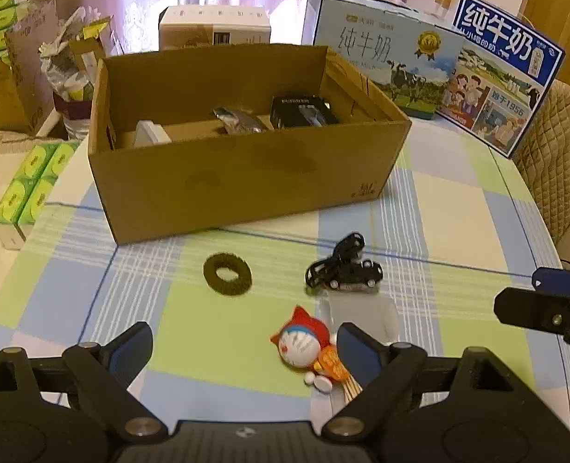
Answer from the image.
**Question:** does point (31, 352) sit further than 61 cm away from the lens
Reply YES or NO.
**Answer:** NO.

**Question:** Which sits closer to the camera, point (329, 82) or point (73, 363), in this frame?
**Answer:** Point (73, 363) is closest.

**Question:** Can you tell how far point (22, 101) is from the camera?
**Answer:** Approximately 80.5 cm.

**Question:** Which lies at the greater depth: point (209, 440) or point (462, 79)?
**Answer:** Probably point (462, 79).

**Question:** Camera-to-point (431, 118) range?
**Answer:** Close to 64.1 cm.

